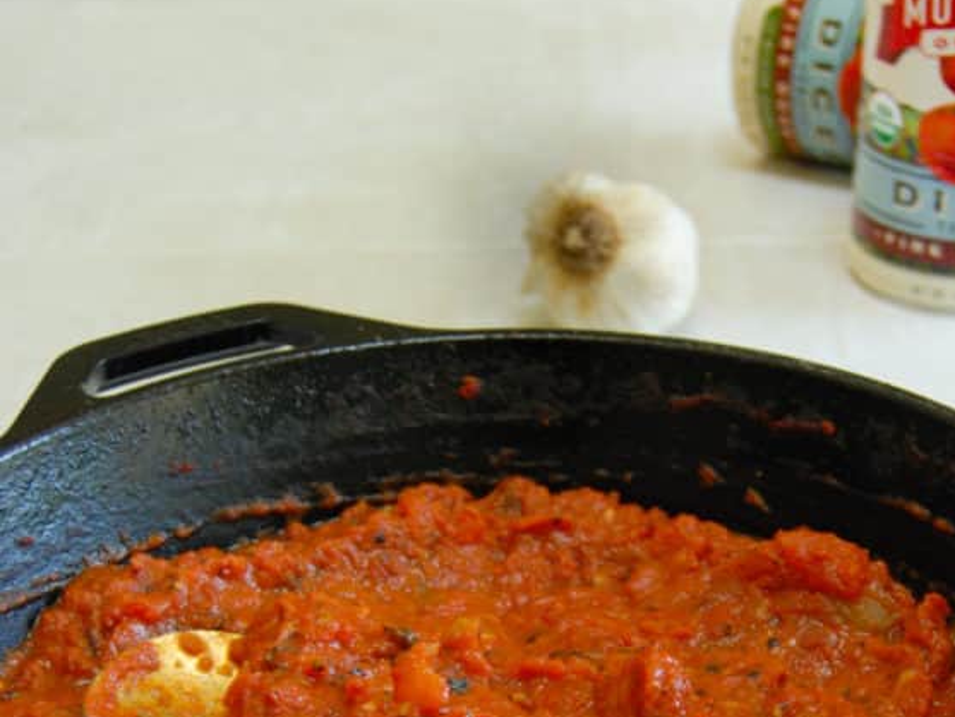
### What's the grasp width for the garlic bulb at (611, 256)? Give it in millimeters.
56mm

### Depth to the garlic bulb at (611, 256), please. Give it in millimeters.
813mm

